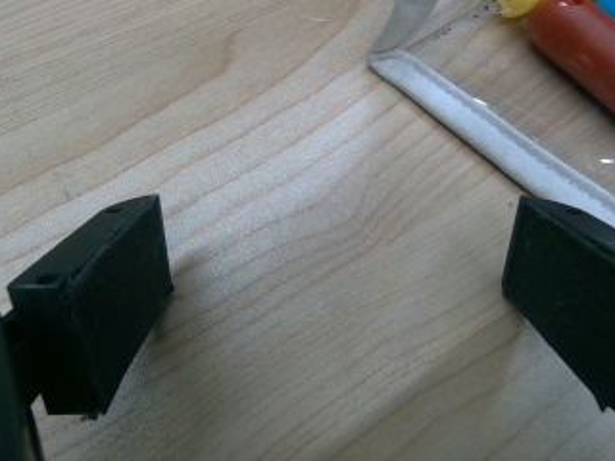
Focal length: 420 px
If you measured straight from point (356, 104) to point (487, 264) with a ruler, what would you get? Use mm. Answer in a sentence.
A straight line from point (356, 104) to point (487, 264) would be 59 millimetres long.

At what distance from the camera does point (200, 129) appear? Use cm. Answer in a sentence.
Point (200, 129) sits 12.1 centimetres from the camera.

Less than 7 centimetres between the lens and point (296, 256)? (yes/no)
No.

